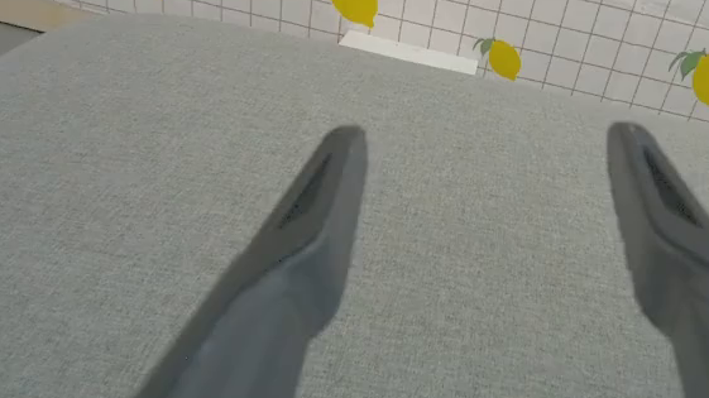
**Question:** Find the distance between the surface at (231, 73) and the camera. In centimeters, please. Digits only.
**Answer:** 41.9

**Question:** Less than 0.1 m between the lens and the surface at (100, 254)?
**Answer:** no

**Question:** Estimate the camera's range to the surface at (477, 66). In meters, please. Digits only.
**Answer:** 0.959

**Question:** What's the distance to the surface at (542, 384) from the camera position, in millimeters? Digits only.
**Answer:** 242

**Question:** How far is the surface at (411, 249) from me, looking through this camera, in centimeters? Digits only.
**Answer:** 29.2

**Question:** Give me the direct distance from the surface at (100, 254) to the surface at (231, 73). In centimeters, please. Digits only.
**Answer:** 17.2

